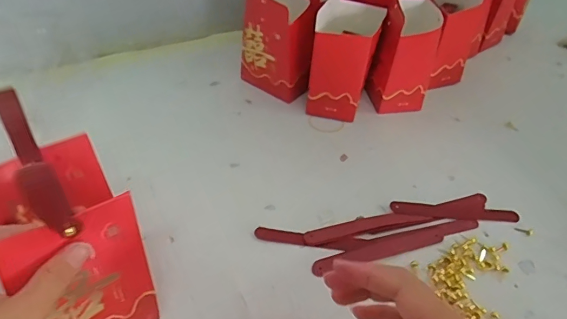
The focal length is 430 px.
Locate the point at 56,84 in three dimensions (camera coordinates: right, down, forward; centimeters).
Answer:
(-28.7, -9.5, 55.2)

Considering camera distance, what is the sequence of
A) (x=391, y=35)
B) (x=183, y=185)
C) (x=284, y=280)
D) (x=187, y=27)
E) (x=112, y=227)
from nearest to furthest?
(x=112, y=227) < (x=284, y=280) < (x=183, y=185) < (x=391, y=35) < (x=187, y=27)

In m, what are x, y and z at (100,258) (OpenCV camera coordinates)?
(-0.122, 0.066, 0.291)

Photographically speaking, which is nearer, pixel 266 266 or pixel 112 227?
pixel 112 227

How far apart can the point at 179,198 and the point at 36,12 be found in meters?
0.318

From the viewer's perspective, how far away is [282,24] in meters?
0.482

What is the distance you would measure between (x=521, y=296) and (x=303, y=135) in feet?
0.893

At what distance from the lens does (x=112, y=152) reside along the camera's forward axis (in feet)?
1.596

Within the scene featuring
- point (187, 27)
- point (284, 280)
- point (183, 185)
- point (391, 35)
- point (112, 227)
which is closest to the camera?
point (112, 227)

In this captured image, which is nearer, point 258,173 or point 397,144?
point 258,173

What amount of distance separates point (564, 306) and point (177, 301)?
1.073 ft

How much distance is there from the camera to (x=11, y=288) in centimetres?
25.6

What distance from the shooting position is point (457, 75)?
597 mm

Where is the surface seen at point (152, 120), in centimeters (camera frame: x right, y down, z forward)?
(-15.8, -4.7, 52.7)

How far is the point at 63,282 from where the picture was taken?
262 mm

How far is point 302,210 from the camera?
431 mm

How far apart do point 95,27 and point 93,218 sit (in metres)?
0.386

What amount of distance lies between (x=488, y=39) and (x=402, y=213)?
398 mm

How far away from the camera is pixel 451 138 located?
0.542m

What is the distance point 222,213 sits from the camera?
1.382ft

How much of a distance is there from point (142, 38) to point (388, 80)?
0.343 meters

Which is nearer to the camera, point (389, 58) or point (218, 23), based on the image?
point (389, 58)

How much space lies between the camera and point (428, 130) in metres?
0.550
